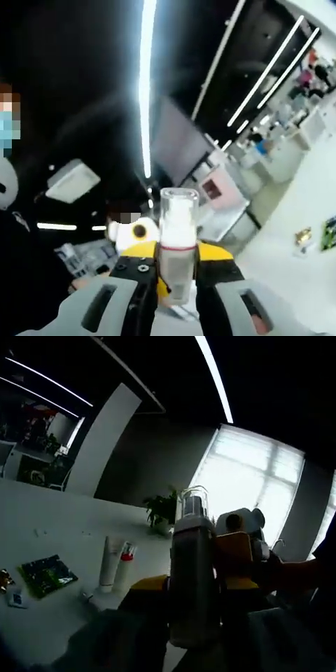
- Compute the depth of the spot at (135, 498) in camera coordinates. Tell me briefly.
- About 3.23 m from the camera.
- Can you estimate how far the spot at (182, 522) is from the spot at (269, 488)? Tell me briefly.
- roughly 2.57 m
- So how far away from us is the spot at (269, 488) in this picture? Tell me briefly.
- Approximately 2.09 m.
